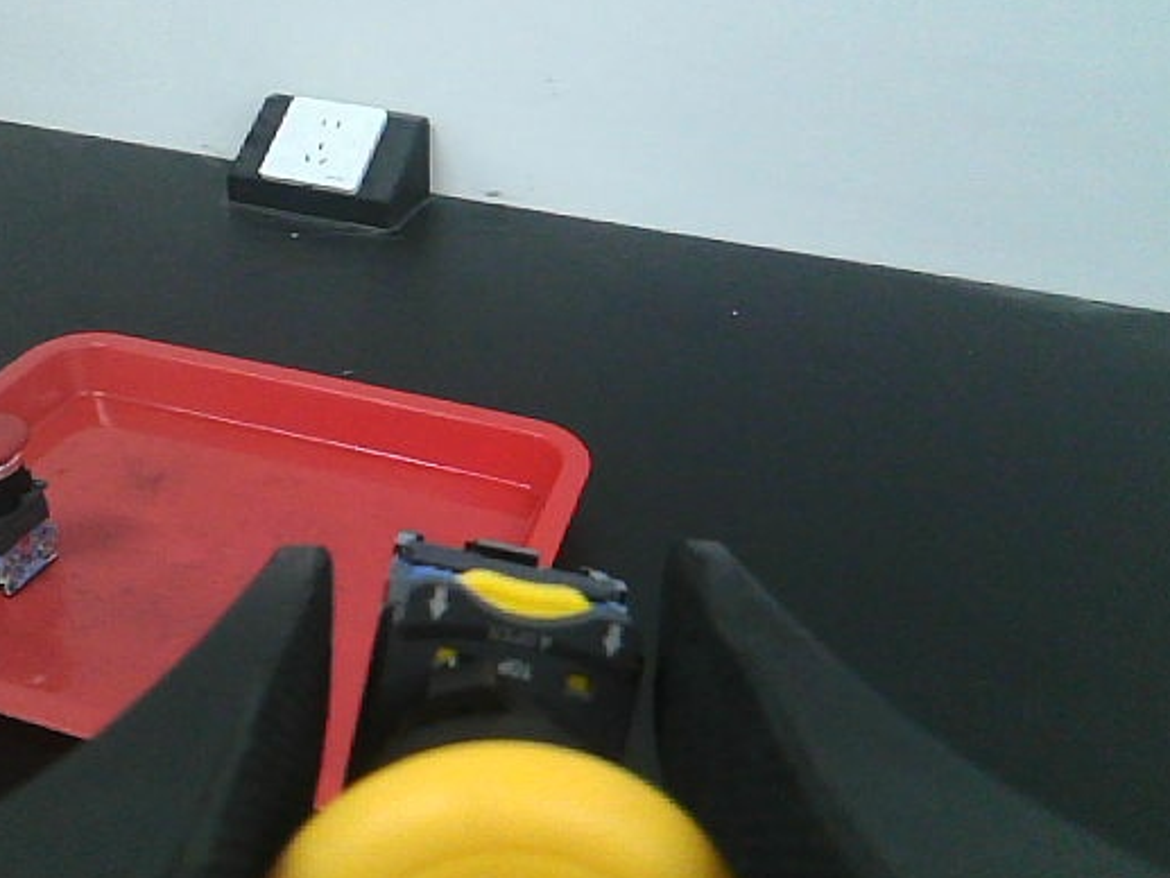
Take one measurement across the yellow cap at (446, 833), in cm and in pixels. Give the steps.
True size ≈ 3.1 cm
Edge pixels: (299, 833), (702, 833)
Size in pixels = 702 − 299 = 403 px
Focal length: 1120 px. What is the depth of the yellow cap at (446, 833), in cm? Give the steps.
Depth = focal length × true size ÷ size in pixels = 1120 × 3.1 ÷ 403 = 8.6 cm
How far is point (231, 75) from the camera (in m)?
0.98
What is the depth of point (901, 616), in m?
0.54
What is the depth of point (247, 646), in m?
0.09
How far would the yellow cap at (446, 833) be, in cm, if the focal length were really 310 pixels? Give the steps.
Depth = focal length × true size ÷ size in pixels = 310 × 3.1 ÷ 403 = 2.4 cm
